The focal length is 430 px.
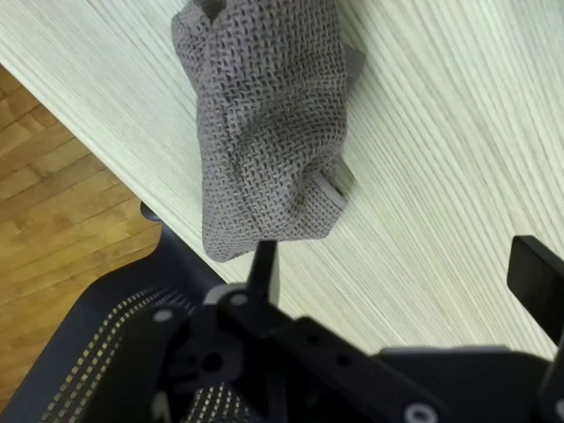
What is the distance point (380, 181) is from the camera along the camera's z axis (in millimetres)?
329

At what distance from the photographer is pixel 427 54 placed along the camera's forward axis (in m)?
0.267

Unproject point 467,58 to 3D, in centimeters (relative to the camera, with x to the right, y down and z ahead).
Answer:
(11.8, -9.7, 26.3)

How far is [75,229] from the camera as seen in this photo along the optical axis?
59.37 inches

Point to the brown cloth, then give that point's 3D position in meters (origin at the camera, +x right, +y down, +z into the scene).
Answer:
[274,130], at (-0.004, -0.046, 0.243)

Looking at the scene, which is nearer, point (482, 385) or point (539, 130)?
point (482, 385)

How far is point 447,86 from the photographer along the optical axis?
27.6cm

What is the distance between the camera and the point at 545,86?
0.263 m

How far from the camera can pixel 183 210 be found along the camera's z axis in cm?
38.5

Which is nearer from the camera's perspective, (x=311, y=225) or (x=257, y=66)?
(x=257, y=66)

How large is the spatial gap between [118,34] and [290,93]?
145 millimetres

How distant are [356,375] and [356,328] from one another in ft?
1.232

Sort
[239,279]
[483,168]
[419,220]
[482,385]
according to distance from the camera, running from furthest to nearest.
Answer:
[239,279], [419,220], [483,168], [482,385]

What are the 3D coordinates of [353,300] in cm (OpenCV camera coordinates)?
(7.0, 8.7, 41.4)

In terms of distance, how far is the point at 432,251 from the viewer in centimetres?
36.0

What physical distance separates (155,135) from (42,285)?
1649mm

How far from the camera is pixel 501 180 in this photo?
308 mm

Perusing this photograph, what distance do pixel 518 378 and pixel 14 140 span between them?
152.1 centimetres
